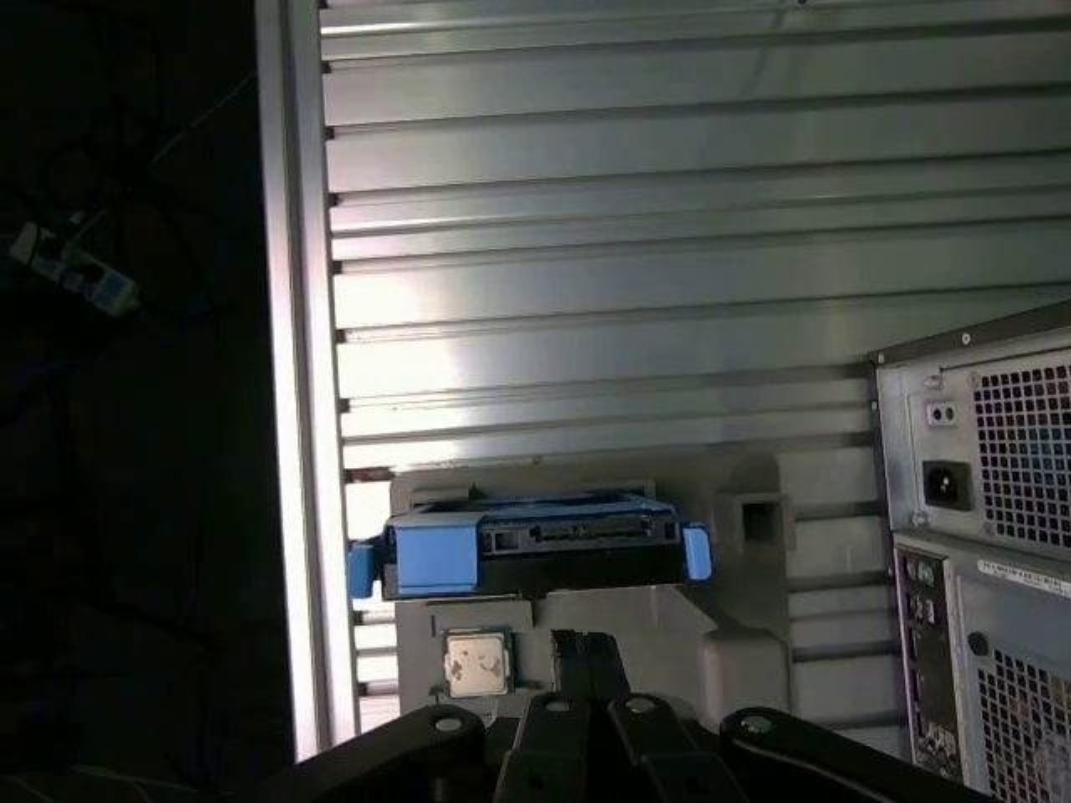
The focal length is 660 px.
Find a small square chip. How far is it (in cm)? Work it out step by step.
Location: (479, 663)
Endpoints: (443, 665), (512, 661)
Size in pixels = sqrt((512 - 443)**2 + (665 - 661)**2) = 69 px
Physical size ~ 3.6 cm
Depth = focal length * physical size / size in pixels = 660 * 3.6 / 69 = 34.4 cm
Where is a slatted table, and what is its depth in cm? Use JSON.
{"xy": [670, 253], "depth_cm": 38.2}
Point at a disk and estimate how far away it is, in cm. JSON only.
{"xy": [527, 552], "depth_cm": 21.9}
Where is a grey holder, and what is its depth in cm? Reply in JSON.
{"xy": [743, 644], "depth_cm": 22.9}
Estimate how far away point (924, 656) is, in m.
0.340
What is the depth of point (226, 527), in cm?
117.3
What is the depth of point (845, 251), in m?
0.384
